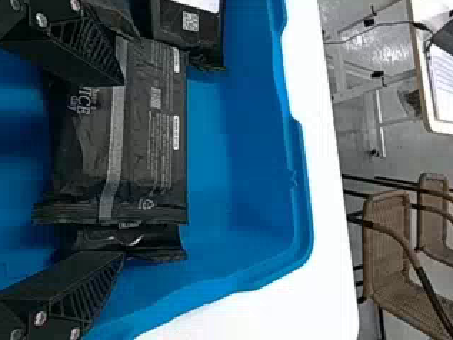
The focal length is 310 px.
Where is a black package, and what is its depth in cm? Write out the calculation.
Pixel: (119, 129)
Edge pixels: (53, 132), (185, 132)
Apparent size = 185 - 53 = 132 px
Real size ≈ 8.7 cm
Distance from the camera = focal length * real size / apparent size = 310 * 8.7 / 132 = 20.4 cm
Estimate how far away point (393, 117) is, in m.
2.38
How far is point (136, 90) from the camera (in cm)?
21.6
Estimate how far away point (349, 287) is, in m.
0.43
